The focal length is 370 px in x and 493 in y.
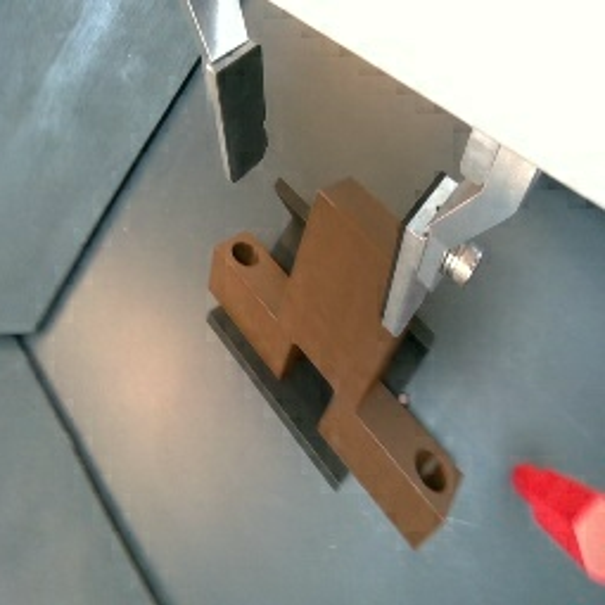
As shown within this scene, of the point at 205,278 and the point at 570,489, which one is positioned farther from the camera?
the point at 205,278

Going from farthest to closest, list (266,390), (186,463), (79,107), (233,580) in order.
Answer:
(79,107) > (186,463) > (233,580) > (266,390)

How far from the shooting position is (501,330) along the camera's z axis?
235mm

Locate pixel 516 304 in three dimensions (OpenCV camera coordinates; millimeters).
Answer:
(135, 1, 235)

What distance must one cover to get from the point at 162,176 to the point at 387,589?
29.6 cm

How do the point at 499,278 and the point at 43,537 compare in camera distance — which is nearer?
the point at 499,278

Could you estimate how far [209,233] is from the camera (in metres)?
0.302

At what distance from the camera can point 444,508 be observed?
0.190 meters

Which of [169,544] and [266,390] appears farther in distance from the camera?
[169,544]

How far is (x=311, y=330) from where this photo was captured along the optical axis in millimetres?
207

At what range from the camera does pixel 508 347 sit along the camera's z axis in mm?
233

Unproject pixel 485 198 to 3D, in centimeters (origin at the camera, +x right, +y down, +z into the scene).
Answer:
(4.5, -1.9, 9.1)

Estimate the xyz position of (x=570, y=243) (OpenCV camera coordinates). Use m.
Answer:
(0.166, -0.028, 0.231)

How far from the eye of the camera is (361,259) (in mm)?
174

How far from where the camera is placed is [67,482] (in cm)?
29.0

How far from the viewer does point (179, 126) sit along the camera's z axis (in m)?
0.325

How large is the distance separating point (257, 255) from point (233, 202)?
6.3cm

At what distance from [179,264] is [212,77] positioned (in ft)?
0.615

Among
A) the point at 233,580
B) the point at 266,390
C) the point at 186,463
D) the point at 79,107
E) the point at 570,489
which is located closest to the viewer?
the point at 570,489

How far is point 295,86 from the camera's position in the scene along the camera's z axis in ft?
0.979

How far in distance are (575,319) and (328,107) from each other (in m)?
0.199

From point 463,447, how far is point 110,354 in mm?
281
